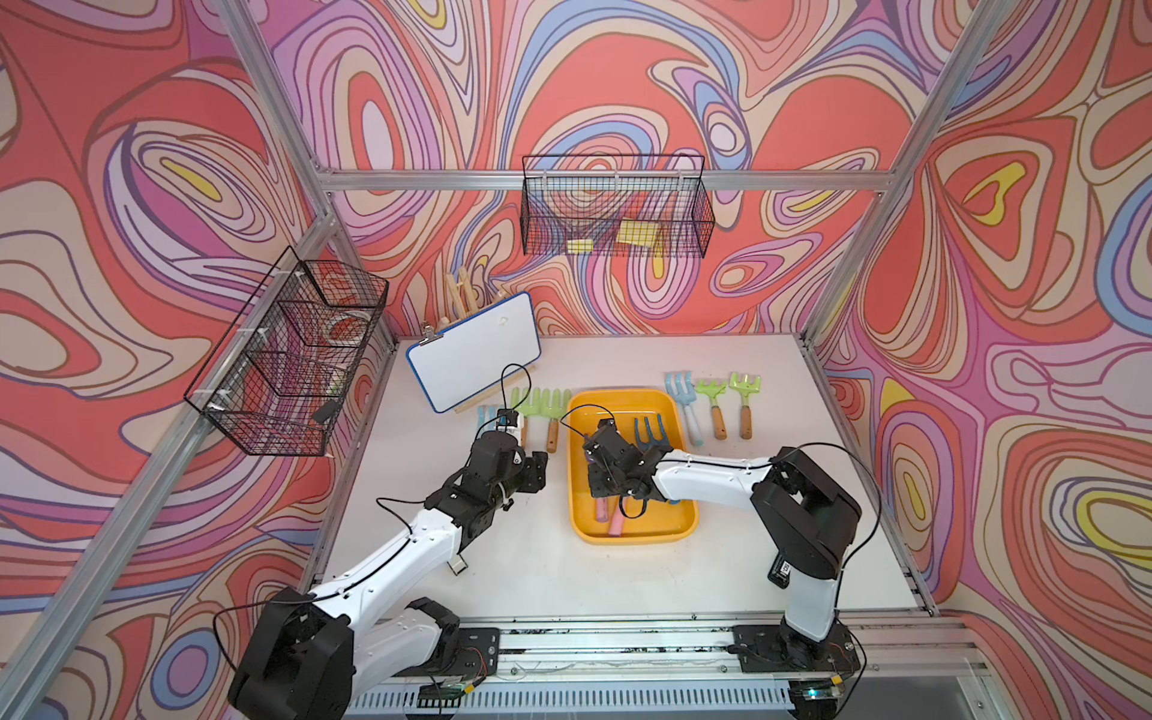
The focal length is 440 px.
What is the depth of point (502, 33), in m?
0.753
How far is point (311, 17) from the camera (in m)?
0.717
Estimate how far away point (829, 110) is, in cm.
83.8
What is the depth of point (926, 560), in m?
0.856
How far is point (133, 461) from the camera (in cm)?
55.8
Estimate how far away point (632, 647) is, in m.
0.764
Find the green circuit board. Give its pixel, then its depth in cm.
(447, 692), 71.8 cm
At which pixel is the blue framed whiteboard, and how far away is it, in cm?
(464, 361), 66.5 cm
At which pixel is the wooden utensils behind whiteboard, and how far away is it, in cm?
(458, 298), 90.7 cm
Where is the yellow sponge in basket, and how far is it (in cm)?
(643, 233), 91.4 cm
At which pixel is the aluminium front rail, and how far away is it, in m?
(678, 671), 0.739 m
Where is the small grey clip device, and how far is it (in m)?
(456, 563), 0.823 m
